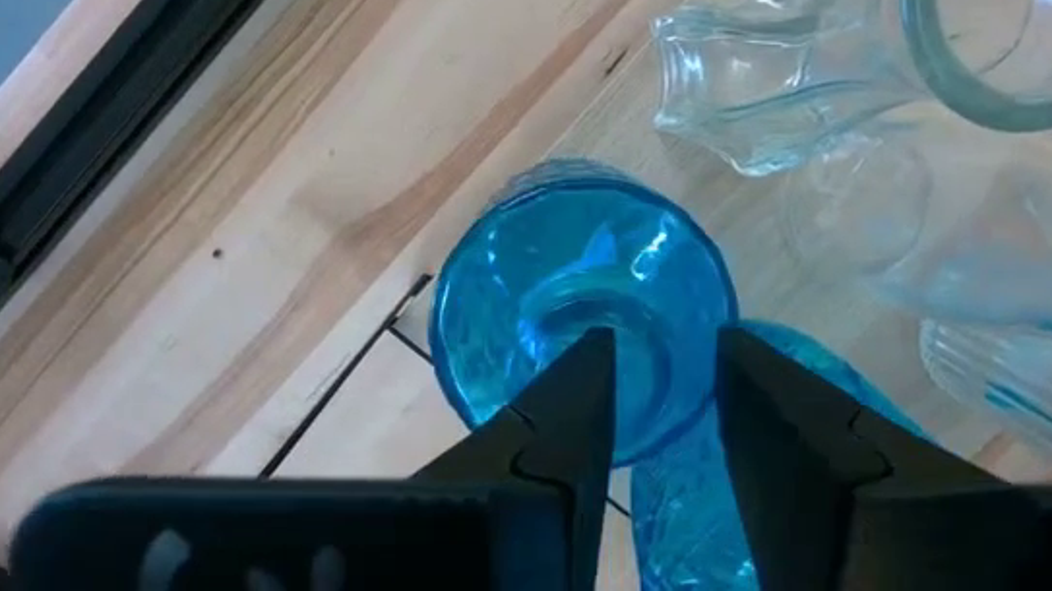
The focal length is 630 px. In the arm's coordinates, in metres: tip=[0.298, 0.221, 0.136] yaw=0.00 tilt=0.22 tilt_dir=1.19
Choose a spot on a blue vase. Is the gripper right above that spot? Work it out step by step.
Blue vase: pixel (584, 311)
Spot straight below the gripper: (674, 356)
Error right in the image ≈ -0.016 m
Error up in the image ≈ 0.008 m
Image right, in the arm's axes = (cos(yaw), sin(yaw)) = (cos(0.00), sin(0.00)) = (1.000, 0.000)
Image up, in the arm's axes = (-sin(yaw), cos(yaw)) = (0.000, 1.000)
Move = error right × image right + error up × image up = -0.016 × (1.000, 0.000) + 0.008 × (0.000, 1.000) = (-0.016, 0.008) m
New position = tip + move = (0.298, 0.221) + (-0.016, 0.008) = (0.282, 0.229) m
Distance to move = √((-0.016)² + 0.008²) = 0.018 m
Lined up (within 0.02 m)? 0.018 < 0.02, so yes
